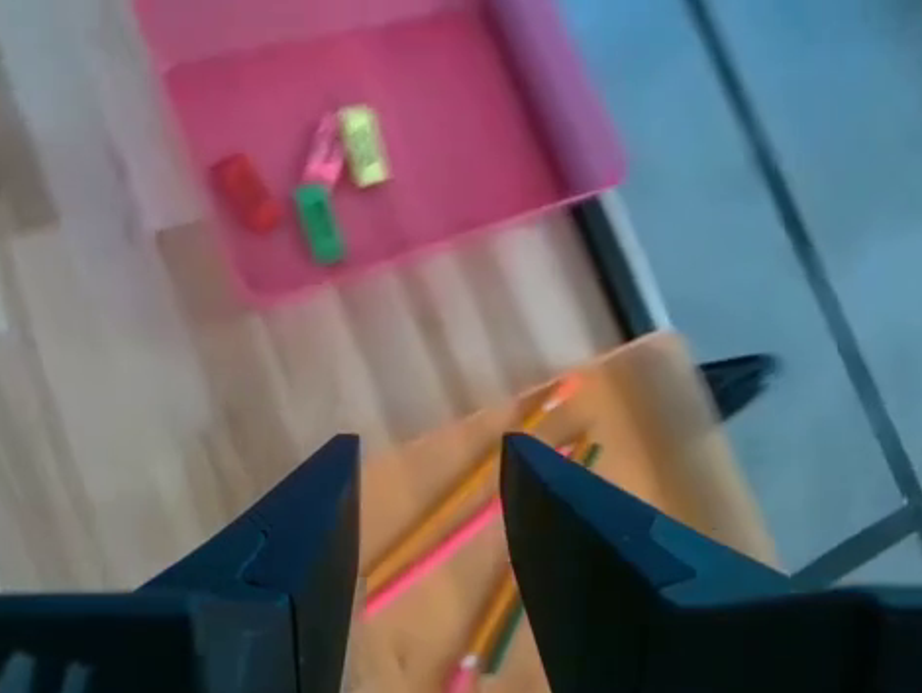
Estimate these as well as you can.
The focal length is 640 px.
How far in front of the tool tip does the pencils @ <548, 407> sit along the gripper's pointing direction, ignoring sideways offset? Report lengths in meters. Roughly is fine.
Around 0.29 meters
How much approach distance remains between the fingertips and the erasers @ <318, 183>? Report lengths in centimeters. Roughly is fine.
Around 31 centimeters
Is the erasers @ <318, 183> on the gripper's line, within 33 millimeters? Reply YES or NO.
NO
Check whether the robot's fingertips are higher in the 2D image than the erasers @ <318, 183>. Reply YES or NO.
NO
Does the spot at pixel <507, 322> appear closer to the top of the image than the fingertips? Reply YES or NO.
YES
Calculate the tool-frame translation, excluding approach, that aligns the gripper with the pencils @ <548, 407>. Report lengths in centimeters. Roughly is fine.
Right 10 centimeters, down 13 centimeters
